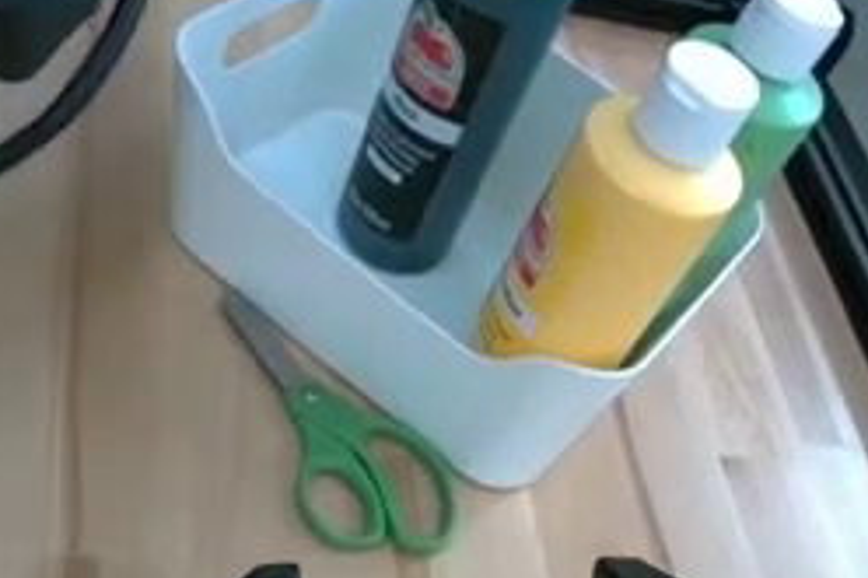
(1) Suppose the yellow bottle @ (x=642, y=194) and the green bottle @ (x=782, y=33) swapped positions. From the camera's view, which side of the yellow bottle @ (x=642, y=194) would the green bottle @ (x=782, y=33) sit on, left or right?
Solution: Left.
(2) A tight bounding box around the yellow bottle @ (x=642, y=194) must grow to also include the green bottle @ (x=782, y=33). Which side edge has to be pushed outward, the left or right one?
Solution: Right.
